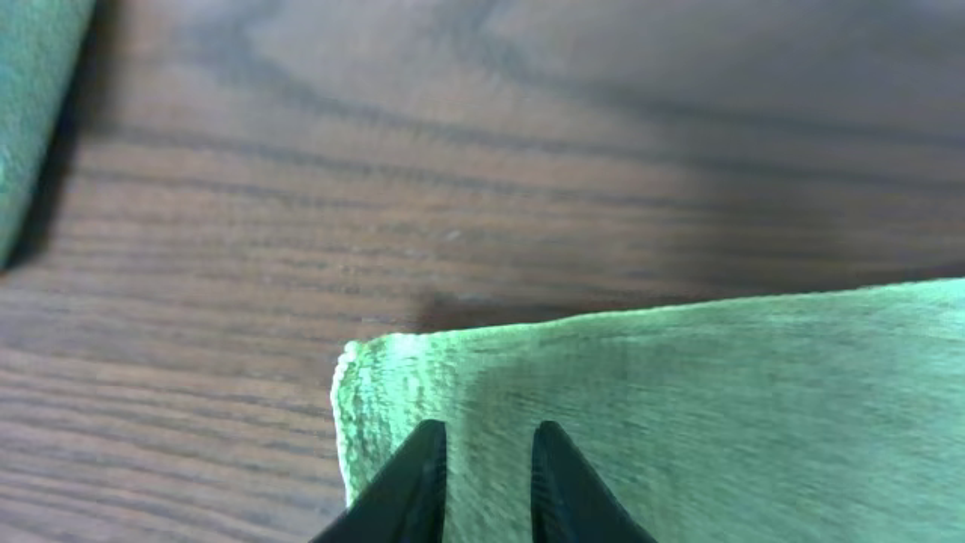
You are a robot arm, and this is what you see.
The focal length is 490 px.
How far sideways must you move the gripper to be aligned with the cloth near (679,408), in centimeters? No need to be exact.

Right: 4cm

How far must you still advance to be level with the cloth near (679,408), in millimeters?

12mm

